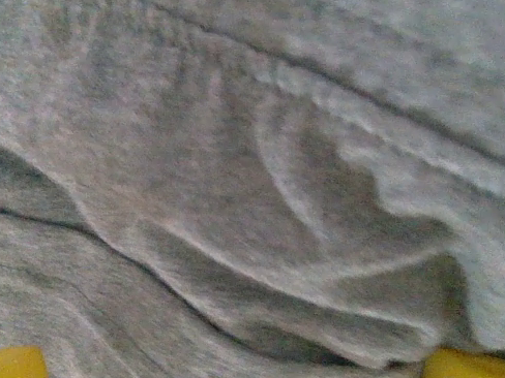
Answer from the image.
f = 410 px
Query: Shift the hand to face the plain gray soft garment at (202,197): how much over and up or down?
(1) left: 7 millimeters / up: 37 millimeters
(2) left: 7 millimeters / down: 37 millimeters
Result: 1
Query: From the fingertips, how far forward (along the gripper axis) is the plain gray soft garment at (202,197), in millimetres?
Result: 14 millimeters
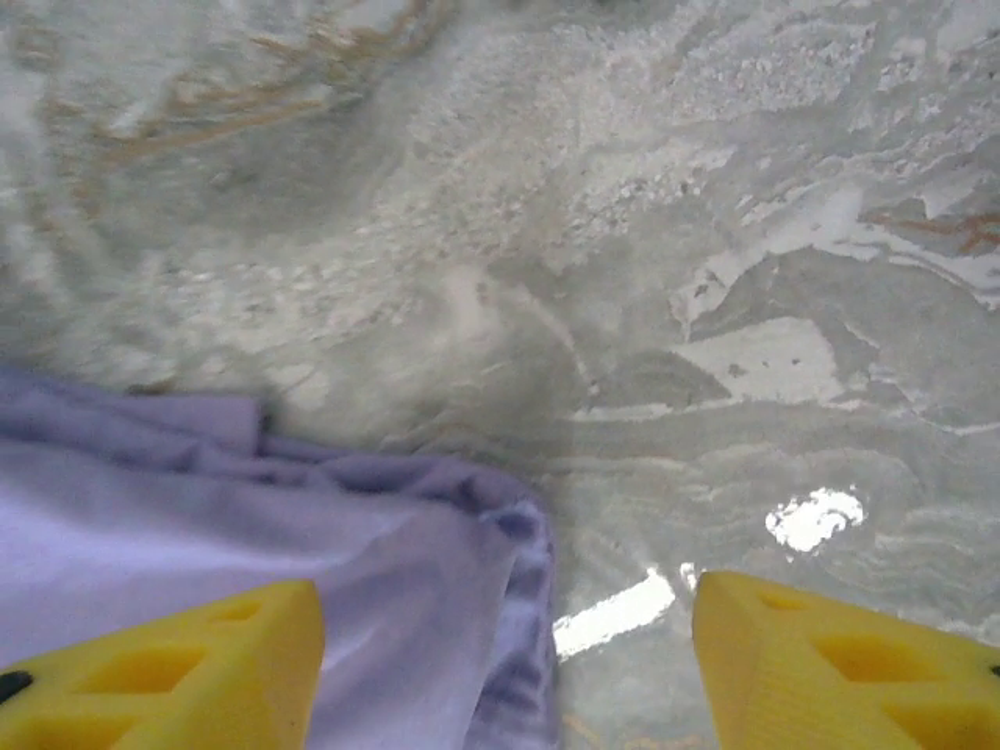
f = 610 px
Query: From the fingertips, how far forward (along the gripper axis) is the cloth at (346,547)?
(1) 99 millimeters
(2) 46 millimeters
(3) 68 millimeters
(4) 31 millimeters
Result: 4
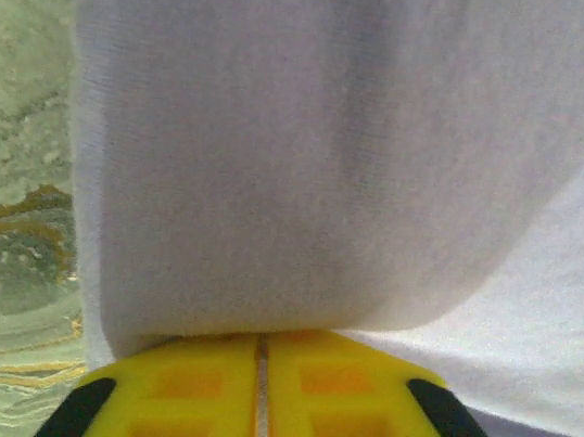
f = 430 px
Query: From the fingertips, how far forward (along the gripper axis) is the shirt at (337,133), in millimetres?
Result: 11 millimeters
